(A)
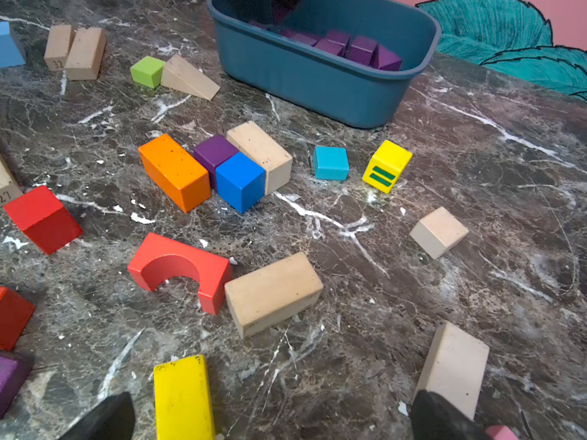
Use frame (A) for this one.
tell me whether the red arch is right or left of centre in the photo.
left
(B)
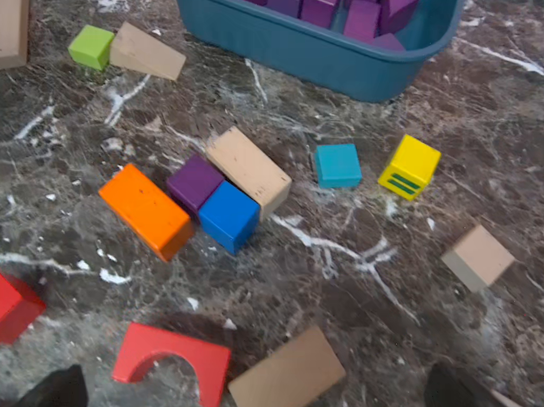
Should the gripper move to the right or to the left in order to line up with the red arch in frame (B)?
left
